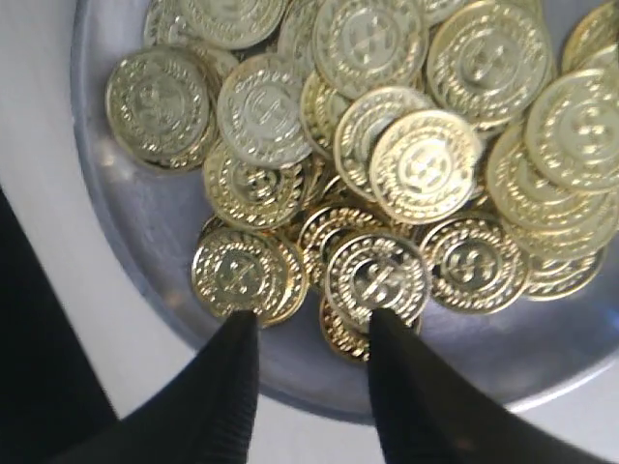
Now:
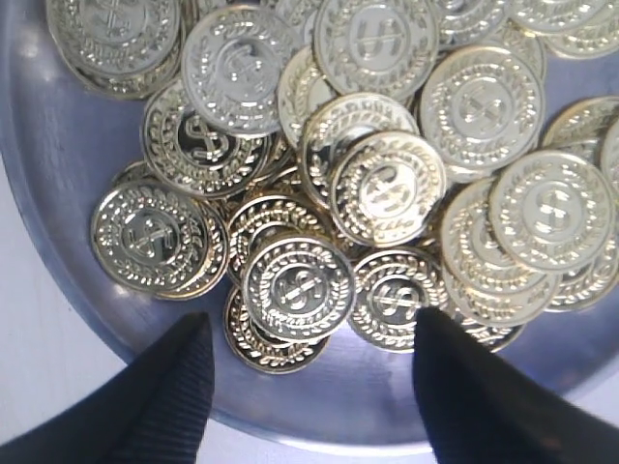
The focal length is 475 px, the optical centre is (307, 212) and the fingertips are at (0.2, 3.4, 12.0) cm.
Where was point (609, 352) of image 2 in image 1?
out of view
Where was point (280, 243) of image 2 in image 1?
[345, 246]
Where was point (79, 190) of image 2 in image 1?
[175, 256]
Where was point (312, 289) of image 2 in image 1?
[387, 278]
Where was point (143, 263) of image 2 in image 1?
[240, 299]
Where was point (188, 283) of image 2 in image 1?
[280, 305]
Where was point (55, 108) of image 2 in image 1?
[139, 198]
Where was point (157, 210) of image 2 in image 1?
[236, 251]
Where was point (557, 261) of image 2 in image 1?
[613, 176]
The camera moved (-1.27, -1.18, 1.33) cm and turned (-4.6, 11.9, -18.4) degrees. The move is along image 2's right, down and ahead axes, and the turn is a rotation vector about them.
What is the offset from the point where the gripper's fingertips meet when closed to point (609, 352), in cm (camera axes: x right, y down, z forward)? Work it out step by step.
In image 1: out of view, so can't triangulate
Depth by eye: about 14.0 cm
Right of the camera = (x - centre x) * depth / focal length = (609 - 307) * 14.0 / 475 = 8.9 cm
Down from the camera = (y - centre y) * depth / focal length = (352 - 212) * 14.0 / 475 = 4.1 cm
Offset = (right, down, depth) - fingertips = (8.9, 4.1, 14.0) - (0.2, 3.4, 12.0) = (8.7, 0.7, 2.0) cm
If I closed now, would that point be between the fingertips? no
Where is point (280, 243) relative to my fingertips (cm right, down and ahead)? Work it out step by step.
In image 1: (345, 246)
Lens distortion: small
With the camera's turn undone = (345, 246) rotated by (4.6, -11.9, 18.4) degrees = (241, 203)
Shift in y = 203 - 243 = -40 px
Pixels from centre = 203 - 212 = -9 px
Depth = (focal length * move down - pixels from centre * move ahead) / shift = (475 * (-1.18) - (-9) * 1.33) / (-40) = (-560.5 - (-11.97)) / (-40) = -548.53 / (-40) = 13.7 cm
Right of the camera = (x - centre x) * depth / focal length = (280 - 307) * 13.7 / 475 = -0.8 cm
Down from the camera = (y - centre y) * depth / focal length = (243 - 212) * 13.7 / 475 = 0.9 cm
Offset = (right, down, depth) - fingertips = (-0.8, 0.9, 13.7) - (0.2, 3.4, 12.0) = (-1.0, -2.5, 1.7) cm
If I closed now, would that point be between the fingertips? no
